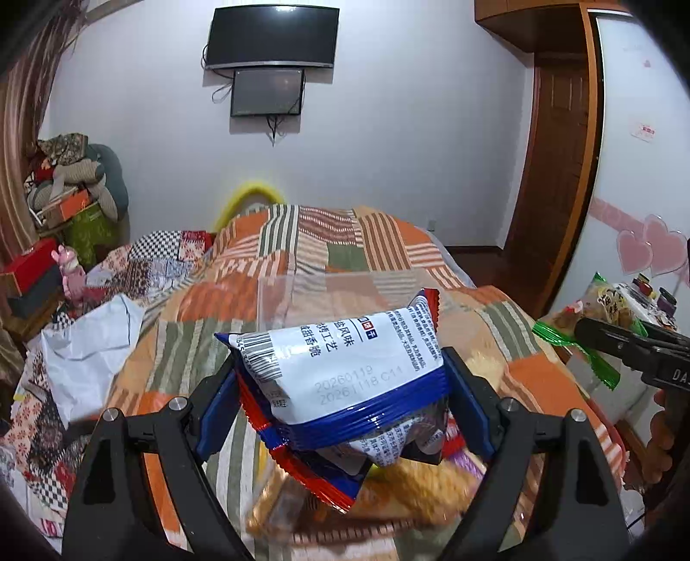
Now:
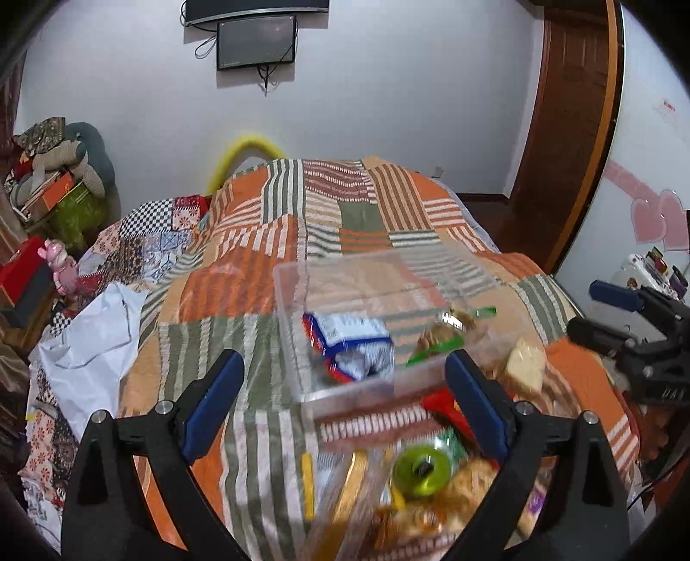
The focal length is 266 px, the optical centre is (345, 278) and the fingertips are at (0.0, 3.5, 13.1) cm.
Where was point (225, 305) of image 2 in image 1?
[217, 311]
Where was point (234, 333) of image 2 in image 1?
[221, 332]
